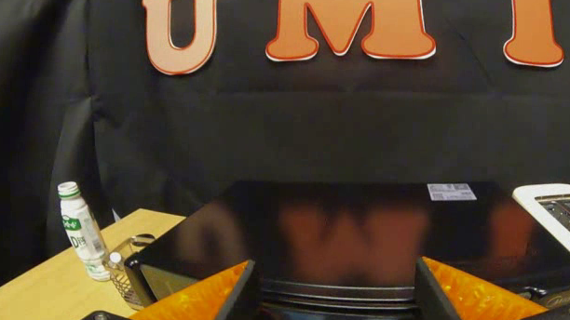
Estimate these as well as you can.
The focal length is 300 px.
Q: depth from camera for the point at (529,136)
In cm, please. A rough figure will do.
A: 45
Q: I'd like the distance from the camera to the point at (518,141). In cm, please. A rough figure will do.
A: 47
Q: Find out if the point at (436,68) is farther than 20 cm from the camera
Answer yes or no.
A: Yes.
Q: Report the depth value at the point at (113,226). In cm, please. A rough figure will do.
A: 63
Q: Given the point at (553,190) and the point at (233,243), return the one closer to the camera.
A: point at (233,243)
